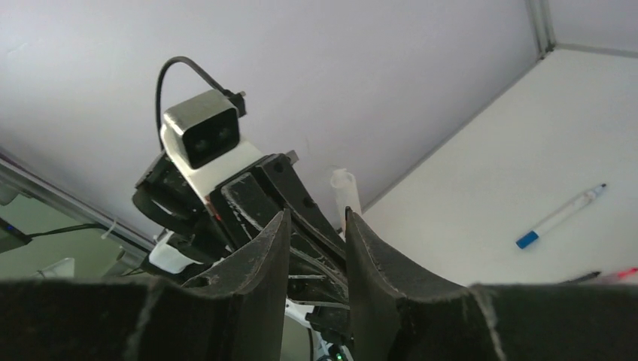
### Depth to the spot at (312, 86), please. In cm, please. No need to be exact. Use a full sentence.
The distance between the camera and the spot at (312, 86) comes out to 68 centimeters.

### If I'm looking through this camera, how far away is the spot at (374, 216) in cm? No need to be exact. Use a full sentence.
Relative to the camera, the spot at (374, 216) sits at a depth of 77 centimeters.

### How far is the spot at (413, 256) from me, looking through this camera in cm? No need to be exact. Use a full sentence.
The distance between the lens and the spot at (413, 256) is 64 centimeters.

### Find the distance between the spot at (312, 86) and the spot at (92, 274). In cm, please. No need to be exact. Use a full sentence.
The vector from the spot at (312, 86) to the spot at (92, 274) has a length of 60 centimeters.

